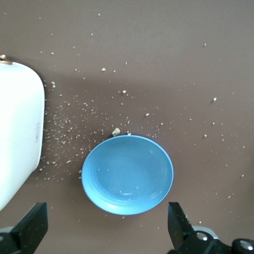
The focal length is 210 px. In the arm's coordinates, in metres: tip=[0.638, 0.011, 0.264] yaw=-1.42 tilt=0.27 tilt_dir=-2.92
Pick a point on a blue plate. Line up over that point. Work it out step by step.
Blue plate: at (127, 174)
Spot straight below the gripper: (113, 113)
Gap right in the picture ≈ 0.028 m
Gap up in the picture ≈ -0.141 m
Picture right, in the arm's axes = (cos(yaw), sin(yaw)) = (cos(-1.42), sin(-1.42)) = (0.150, -0.989)
Picture up, in the arm's axes = (-sin(yaw), cos(yaw)) = (0.989, 0.150)
Move = gap right × picture right + gap up × picture up = 0.028 × (0.150, -0.989) + (-0.141) × (0.989, 0.150) = (-0.135, -0.049) m
Target = tip + move = (0.638, 0.011) + (-0.135, -0.049) = (0.503, -0.038) m
Distance to move = √((-0.135)² + (-0.049)²) = 0.144 m
Lined up before moving (within 0.02 m)? 0.144 ≥ 0.02, so no
